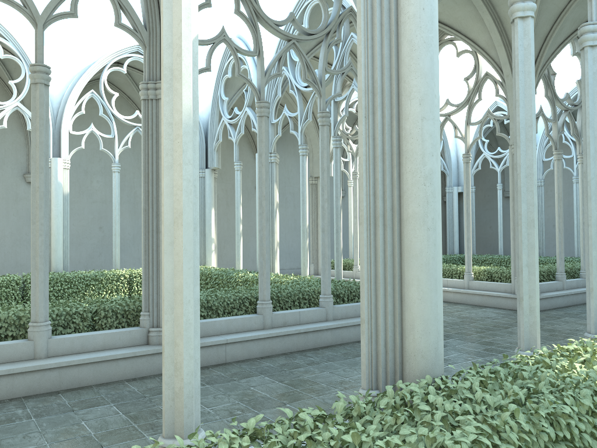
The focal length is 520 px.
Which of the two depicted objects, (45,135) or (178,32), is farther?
(45,135)

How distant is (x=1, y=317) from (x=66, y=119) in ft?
30.8

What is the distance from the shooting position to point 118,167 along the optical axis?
15.4 metres

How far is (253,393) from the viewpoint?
20.1 feet

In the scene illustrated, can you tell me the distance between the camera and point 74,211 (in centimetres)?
1865

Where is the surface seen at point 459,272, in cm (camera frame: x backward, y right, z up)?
(-1478, 461, -137)

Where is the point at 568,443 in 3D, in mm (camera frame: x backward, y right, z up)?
(-2937, 1535, -1247)

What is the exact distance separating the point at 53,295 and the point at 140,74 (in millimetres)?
8088

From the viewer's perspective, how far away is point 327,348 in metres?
8.50

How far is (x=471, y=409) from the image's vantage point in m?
2.80

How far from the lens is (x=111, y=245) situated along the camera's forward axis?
63.5ft

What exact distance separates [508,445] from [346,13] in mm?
8727

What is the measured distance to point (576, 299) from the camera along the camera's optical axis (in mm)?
13440

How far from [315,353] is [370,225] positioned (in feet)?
16.5

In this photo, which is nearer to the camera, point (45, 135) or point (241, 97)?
point (45, 135)

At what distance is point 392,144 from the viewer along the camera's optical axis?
3.57 metres

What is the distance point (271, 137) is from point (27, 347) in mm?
8653

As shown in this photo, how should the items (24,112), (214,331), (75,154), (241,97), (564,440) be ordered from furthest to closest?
(241,97) → (75,154) → (24,112) → (214,331) → (564,440)

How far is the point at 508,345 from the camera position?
8.59 m

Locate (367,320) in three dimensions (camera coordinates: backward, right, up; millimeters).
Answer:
(-3539, 473, -660)

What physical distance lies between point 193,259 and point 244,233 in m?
19.9

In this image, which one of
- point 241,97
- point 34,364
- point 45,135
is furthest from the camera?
point 241,97

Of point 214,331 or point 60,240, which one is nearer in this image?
point 214,331
